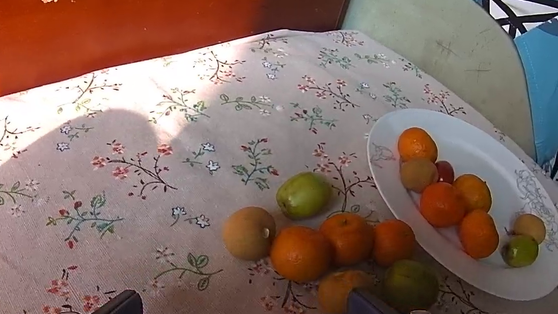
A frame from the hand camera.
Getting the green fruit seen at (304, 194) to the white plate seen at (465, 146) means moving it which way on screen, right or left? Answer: right
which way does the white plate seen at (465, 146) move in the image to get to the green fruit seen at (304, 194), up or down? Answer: down
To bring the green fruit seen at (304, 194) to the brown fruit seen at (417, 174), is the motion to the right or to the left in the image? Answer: right
